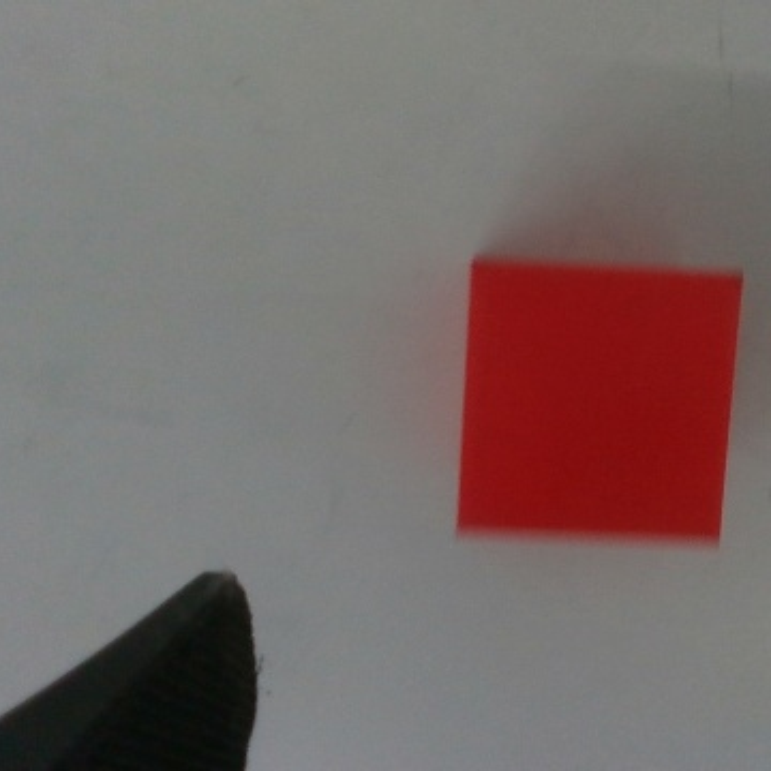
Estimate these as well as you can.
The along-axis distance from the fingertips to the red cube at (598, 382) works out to 0.060 m.
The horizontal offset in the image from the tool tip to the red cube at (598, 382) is 0.011 m right.
